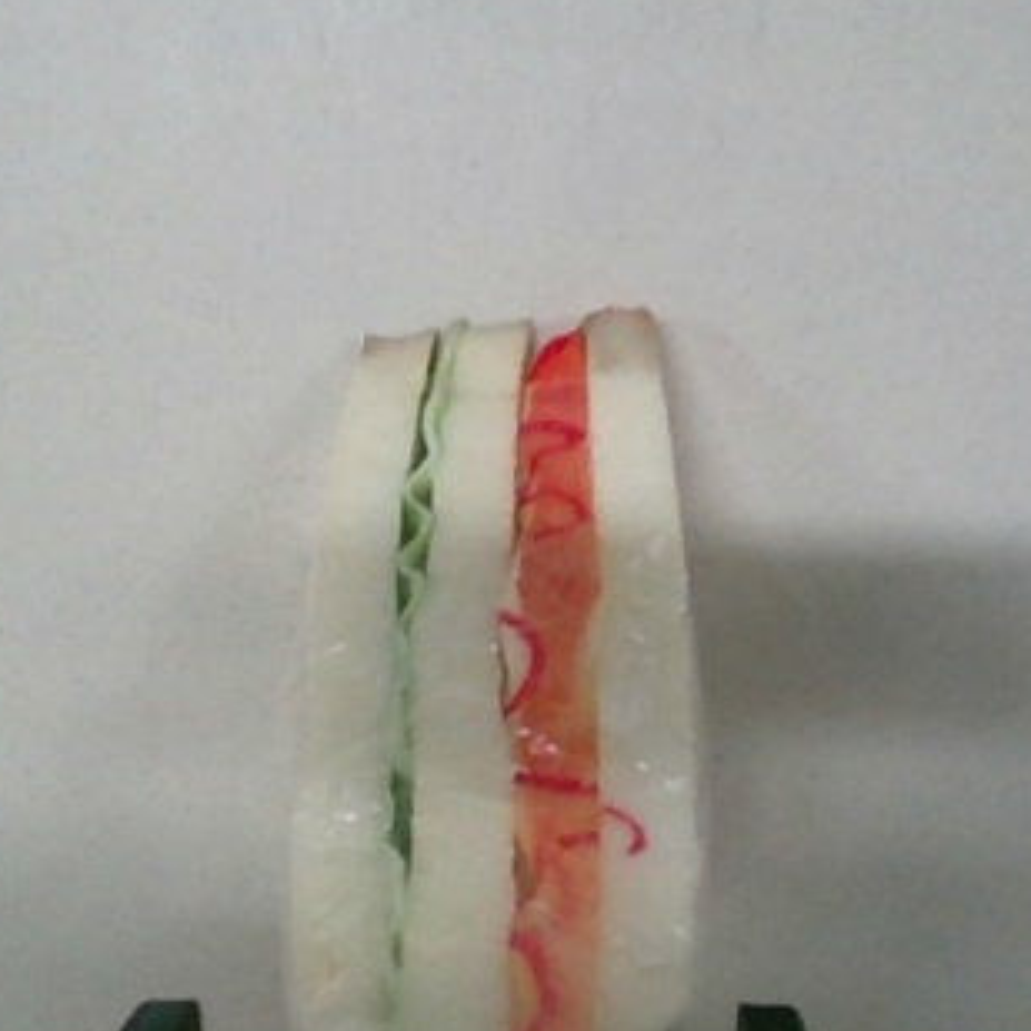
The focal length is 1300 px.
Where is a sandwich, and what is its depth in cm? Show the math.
Position in the image: (502, 825)
Opposite edges: (288, 865), (702, 865)
Size in pixels = 702 - 288 = 414 px
Real size ≈ 4.6 cm
Depth = focal length · real size / size in pixels = 1300 · 4.6 / 414 = 14.4 cm
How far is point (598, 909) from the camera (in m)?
0.142
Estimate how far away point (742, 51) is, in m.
0.195
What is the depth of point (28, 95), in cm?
19.9
